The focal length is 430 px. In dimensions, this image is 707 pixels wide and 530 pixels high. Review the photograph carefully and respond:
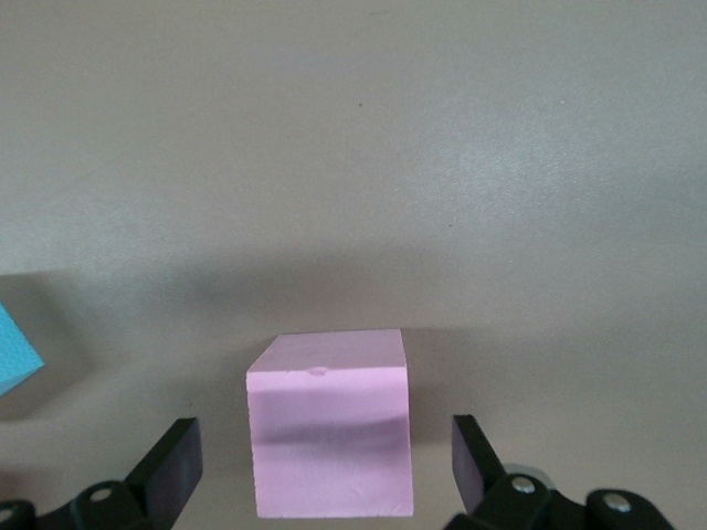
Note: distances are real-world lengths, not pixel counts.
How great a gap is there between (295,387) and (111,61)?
0.190 metres

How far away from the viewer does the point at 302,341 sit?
0.677ft

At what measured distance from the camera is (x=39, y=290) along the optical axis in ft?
0.750

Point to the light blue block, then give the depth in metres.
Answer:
(17, 352), 0.222 metres

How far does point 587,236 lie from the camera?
20.9 cm

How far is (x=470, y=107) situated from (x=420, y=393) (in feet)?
0.477

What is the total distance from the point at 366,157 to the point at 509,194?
7.3 centimetres

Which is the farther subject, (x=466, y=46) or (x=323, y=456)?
(x=466, y=46)

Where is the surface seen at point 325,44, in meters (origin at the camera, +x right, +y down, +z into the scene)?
(-0.015, -0.109, 0.209)

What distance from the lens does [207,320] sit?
224mm

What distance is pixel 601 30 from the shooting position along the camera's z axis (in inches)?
7.90

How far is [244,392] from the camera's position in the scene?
0.226m

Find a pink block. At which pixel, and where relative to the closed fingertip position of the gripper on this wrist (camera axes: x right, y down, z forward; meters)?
(327,420), offset (0.000, -0.001, -0.001)

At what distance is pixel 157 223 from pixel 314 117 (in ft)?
0.321

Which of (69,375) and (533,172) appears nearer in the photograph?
(533,172)

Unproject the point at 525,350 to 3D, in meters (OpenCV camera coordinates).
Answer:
(0.085, 0.042, 0.215)

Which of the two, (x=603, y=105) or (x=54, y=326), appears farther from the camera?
(x=54, y=326)

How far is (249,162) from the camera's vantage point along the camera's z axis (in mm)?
216

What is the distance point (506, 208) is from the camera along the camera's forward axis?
0.210 meters
